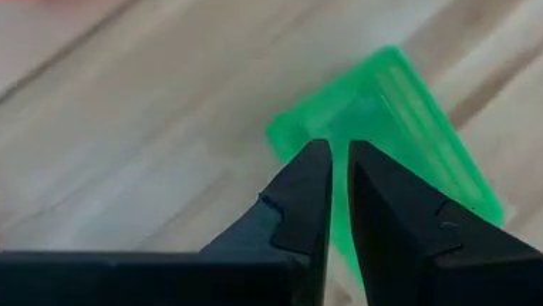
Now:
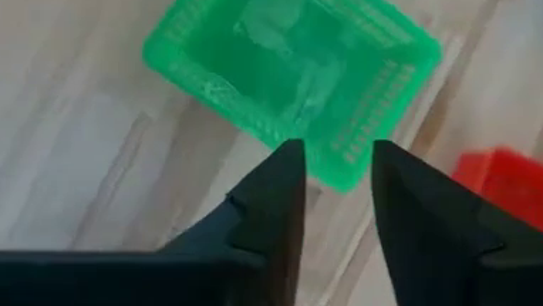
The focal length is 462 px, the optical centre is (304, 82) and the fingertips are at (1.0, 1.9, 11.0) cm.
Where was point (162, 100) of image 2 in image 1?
[249, 166]
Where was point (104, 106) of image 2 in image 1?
[198, 155]
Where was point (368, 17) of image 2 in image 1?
[443, 158]
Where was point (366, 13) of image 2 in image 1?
[443, 153]
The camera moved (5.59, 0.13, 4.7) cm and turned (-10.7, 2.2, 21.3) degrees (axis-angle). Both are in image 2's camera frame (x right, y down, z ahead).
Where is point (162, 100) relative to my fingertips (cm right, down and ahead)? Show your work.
Match in image 1: (249, 166)
Lens distortion: small
Corrected for the turn = (249, 166) rotated by (10.7, -2.2, -21.3) degrees = (251, 98)
Shift in x = 251 - 162 = 89 px
Pixels from centre = 251 - 304 = -53 px
Depth = (focal length * move right - pixels from centre * move ahead) / shift = (462 * 5.59 - (-53) * 4.7) / 89 = (2582.58 - (-249.1)) / 89 = 2831.68 / 89 = 31.8 cm
Right of the camera = (x - centre x) * depth / focal length = (162 - 304) * 31.8 / 462 = -9.8 cm
Down from the camera = (y - centre y) * depth / focal length = (100 - 82) * 31.8 / 462 = 1.2 cm
Offset = (right, down, depth) - fingertips = (-9.8, 1.2, 31.8) - (1.0, 1.9, 11.0) = (-10.8, -0.7, 20.8) cm
Between the fingers? no
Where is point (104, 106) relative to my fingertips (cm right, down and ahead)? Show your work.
Match in image 1: (198, 155)
Lens distortion: small
Corrected for the turn = (198, 155) rotated by (10.7, -2.2, -21.3) degrees = (200, 107)
Shift in x = 200 - 104 = 96 px
Pixels from centre = 200 - 304 = -104 px
Depth = (focal length * move right - pixels from centre * move ahead) / shift = (462 * 5.59 - (-104) * 4.7) / 96 = (2582.58 - (-488.8)) / 96 = 3071.38 / 96 = 32.0 cm
Right of the camera ~ -14.0 cm
Down from the camera ~ 1.6 cm
Offset = (right, down, depth) - fingertips = (-14.0, 1.6, 32.0) - (1.0, 1.9, 11.0) = (-15.0, -0.3, 21.0) cm
Between the fingers? no
